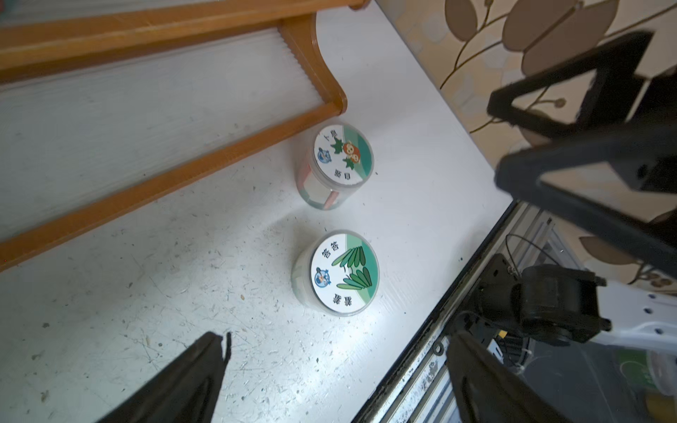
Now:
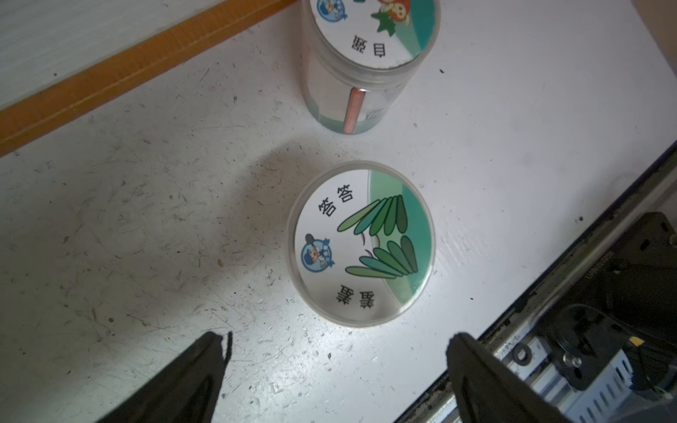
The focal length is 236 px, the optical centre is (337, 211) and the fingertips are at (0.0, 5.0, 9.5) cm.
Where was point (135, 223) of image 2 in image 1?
[183, 271]
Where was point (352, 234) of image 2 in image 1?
[339, 267]
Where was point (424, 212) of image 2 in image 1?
[373, 254]
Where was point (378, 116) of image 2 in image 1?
[342, 201]
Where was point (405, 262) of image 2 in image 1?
[365, 281]
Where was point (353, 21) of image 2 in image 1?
[334, 162]
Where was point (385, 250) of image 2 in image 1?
[355, 275]
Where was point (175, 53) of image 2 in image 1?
[224, 163]
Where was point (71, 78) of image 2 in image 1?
[156, 178]
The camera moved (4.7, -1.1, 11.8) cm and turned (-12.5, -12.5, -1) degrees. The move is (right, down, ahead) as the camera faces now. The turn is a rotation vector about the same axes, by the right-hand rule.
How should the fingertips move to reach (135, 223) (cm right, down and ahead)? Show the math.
Match in image 1: (183, 271)
Lens distortion: small
With the camera's turn undone = (183, 271) rotated by (12.5, 12.5, 1) degrees = (251, 213)
Parallax in x = 251 - 135 = 116 px
Pixels from centre = 251 - 337 = -86 px
Depth = (focal length * move right - pixels from centre * move ahead) / parallax = (236 * 4.7 - (-86) * 11.8) / 116 = (1109.2 - (-1014.8)) / 116 = 2124 / 116 = 18.3 cm
Right of the camera = (x - centre x) * depth / focal length = (135 - 337) * 18.3 / 236 = -15.7 cm
Down from the camera = (y - centre y) * depth / focal length = (223 - 211) * 18.3 / 236 = 0.9 cm
Offset = (right, down, depth) - fingertips = (-15.7, 0.9, 18.3) - (0.0, 5.0, 9.5) = (-15.7, -4.1, 8.8) cm
Would closing now pinch that exact spot? no
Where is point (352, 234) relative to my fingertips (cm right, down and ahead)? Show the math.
Match in image 1: (339, 267)
Lens distortion: small
With the camera's turn undone = (339, 267) rotated by (12.5, 12.5, 1) degrees = (390, 216)
Parallax in x = 390 - 352 = 38 px
Pixels from centre = 390 - 337 = 53 px
Depth = (focal length * move right - pixels from centre * move ahead) / parallax = (236 * 4.7 - 53 * 11.8) / 38 = (1109.2 - 625.4) / 38 = 483.8 / 38 = 12.7 cm
Right of the camera = (x - centre x) * depth / focal length = (352 - 337) * 12.7 / 236 = 0.8 cm
Down from the camera = (y - centre y) * depth / focal length = (234 - 211) * 12.7 / 236 = 1.2 cm
Offset = (right, down, depth) - fingertips = (0.8, 1.2, 12.7) - (0.0, 5.0, 9.5) = (0.8, -3.8, 3.2) cm
Would closing now pinch that exact spot? no
